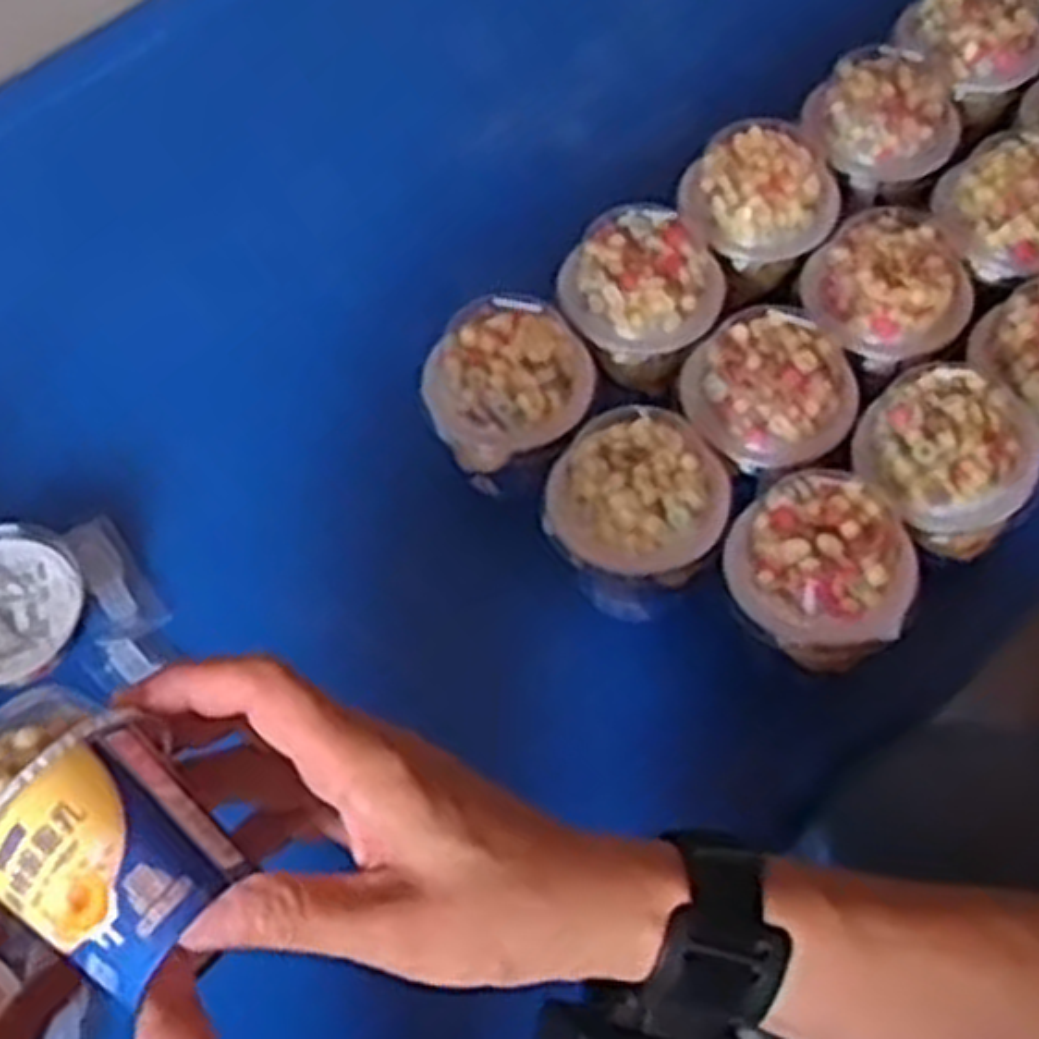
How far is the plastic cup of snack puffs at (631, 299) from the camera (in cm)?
61.8
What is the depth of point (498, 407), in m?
0.561
